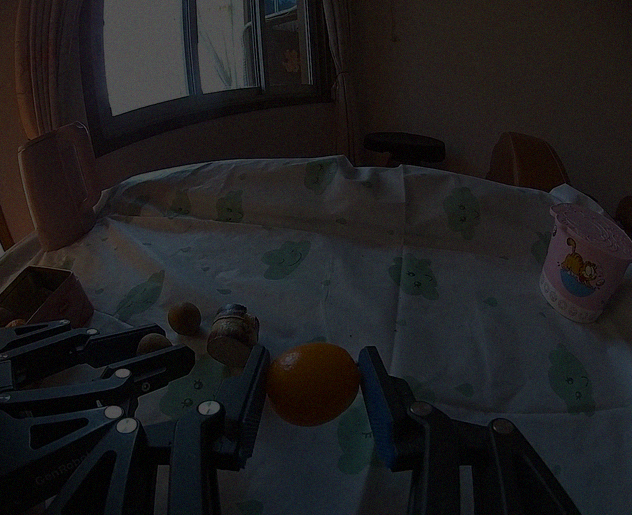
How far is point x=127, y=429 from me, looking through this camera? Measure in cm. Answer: Close to 5.6 cm.
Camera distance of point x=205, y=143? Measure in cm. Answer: That's 132.0 cm.
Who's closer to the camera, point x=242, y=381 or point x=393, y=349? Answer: Closer: point x=242, y=381
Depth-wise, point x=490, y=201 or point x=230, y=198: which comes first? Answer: That would be point x=490, y=201.
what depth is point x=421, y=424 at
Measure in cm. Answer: 6.5 cm from the camera.
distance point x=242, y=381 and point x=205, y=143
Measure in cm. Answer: Best guess: 149.5 cm.
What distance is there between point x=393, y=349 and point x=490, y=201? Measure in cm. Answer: 22.2 cm
